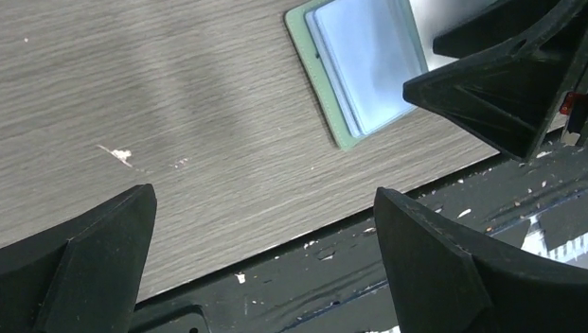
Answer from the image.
**Between the spot at pixel (44, 235) and the spot at pixel (426, 14), which is nearer the lens?**
spot at pixel (44, 235)

**How far does the camera sit from the spot at pixel (418, 151) in mm?**
327

**I want to know how far the spot at pixel (450, 193) is from the camera. [mm]**
347

**From the camera, how far is the spot at pixel (575, 279) in mm?**
66

**Not the pixel distance, the real one: how far is the spot at pixel (147, 165) from the spot at pixel (450, 193) in mm?**
241

